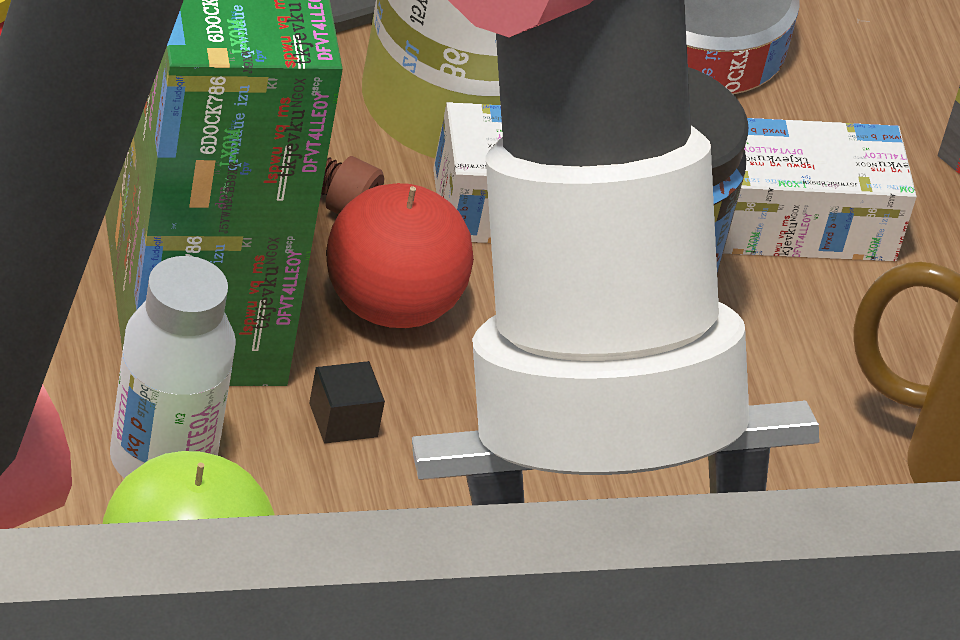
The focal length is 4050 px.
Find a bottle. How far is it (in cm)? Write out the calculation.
Pixel: (174, 366)
Edges: (163, 453), (191, 257)
Span in the image = sqrt((191 - 163)**2 + (453 - 257)**2) = 198 px
Physical span ~ 8.0 cm
Distance from the camera = focal length * physical span / span in the image = 4050 * 8.0 / 198 = 163.6 cm
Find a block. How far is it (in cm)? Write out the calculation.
Pixel: (346, 402)
Edges: (342, 364), (351, 439)
Span in the image = sqrt((351 - 342)**2 + (439 - 364)**2) = 76 px
Physical span ~ 3.0 cm
Distance from the camera = focal length * physical span / span in the image = 4050 * 3.0 / 76 = 159.9 cm
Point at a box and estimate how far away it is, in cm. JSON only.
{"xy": [233, 167], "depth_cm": 153.9}
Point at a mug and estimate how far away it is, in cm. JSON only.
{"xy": [944, 385], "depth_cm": 161.0}
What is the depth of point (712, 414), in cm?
105.3
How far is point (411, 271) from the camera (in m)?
1.63
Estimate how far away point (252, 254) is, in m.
1.57
